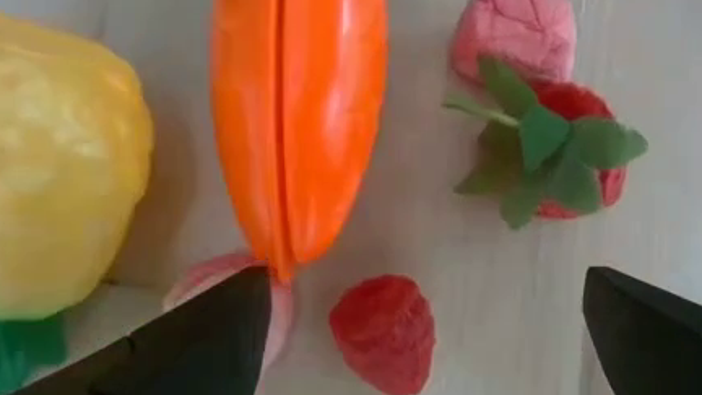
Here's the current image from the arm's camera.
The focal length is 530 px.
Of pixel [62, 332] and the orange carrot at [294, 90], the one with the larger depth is pixel [62, 332].
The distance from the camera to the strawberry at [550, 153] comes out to 10.6 cm.
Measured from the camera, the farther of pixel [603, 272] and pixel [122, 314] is pixel [122, 314].
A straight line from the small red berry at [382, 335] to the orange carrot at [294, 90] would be 5.5 cm long.
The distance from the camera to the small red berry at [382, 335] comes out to 11.5 cm.
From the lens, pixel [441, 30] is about 13.8 cm away.
